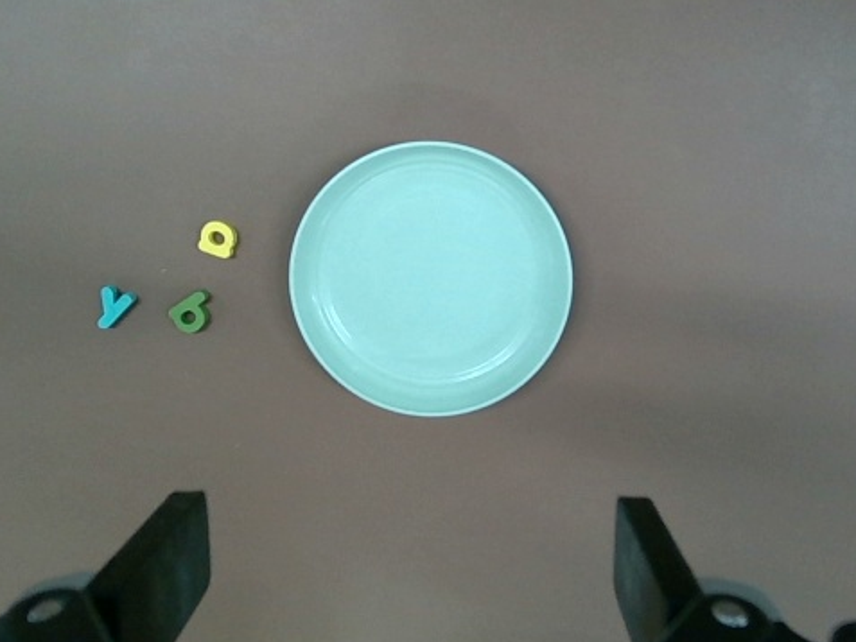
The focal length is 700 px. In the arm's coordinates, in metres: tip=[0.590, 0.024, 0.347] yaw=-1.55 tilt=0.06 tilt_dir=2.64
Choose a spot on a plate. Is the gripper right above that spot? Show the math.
Plate: pixel (429, 273)
Going straight down, the gripper lands at: (459, 260)
Offset right in the picture ≈ -0.021 m
Offset up in the picture ≈ -0.010 m
Picture right, in the arm's axes = (cos(yaw), sin(yaw)) = (cos(-1.55), sin(-1.55)) = (0.021, -1.000)
Picture up, in the arm's axes = (-sin(yaw), cos(yaw)) = (1.000, 0.021)
Move = offset right × picture right + offset up × picture up = -0.021 × (0.021, -1.000) + (-0.010) × (1.000, 0.021) = (-0.010, 0.021) m
New position = tip + move = (0.590, 0.024) + (-0.010, 0.021) = (0.580, 0.045) m
Distance to move = √((-0.010)² + 0.021²) = 0.023 m
Lined up (within 0.02 m)? 0.023 ≥ 0.02, so no
